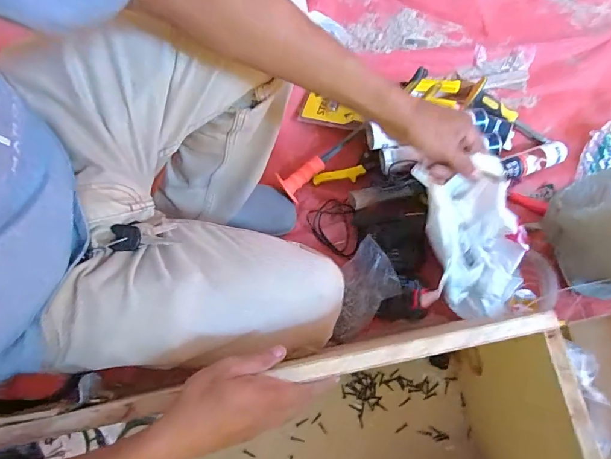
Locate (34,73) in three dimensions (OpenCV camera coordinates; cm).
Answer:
(-27.4, -15.8, 41.6)

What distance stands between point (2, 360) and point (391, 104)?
1.575 ft

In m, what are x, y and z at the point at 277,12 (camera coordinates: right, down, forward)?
(-0.024, -0.195, 0.349)

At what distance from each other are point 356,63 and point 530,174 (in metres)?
0.547

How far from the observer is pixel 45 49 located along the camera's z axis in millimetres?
425

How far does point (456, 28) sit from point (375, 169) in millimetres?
420

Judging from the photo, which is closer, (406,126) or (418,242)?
(406,126)

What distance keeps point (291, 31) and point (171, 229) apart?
0.259 m

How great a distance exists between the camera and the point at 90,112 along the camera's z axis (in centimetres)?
42.7

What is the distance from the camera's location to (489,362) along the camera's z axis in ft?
2.099

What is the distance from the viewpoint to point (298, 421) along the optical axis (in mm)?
660

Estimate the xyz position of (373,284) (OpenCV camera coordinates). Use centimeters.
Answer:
(12.3, 9.8, 67.3)

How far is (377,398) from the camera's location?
654 mm

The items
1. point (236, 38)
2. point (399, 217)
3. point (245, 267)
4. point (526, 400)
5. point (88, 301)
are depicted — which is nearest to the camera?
point (236, 38)

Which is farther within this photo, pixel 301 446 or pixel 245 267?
pixel 301 446

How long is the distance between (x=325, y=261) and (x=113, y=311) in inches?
9.63

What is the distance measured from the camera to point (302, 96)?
2.585 ft

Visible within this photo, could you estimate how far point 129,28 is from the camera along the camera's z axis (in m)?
0.400

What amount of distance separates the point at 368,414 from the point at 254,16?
61.0 cm

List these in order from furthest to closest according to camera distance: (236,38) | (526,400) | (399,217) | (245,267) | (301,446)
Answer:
(399,217), (301,446), (526,400), (245,267), (236,38)

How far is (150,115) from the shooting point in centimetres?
43.7

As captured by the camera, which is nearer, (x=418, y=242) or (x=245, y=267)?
(x=245, y=267)

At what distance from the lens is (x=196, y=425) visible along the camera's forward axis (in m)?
0.332
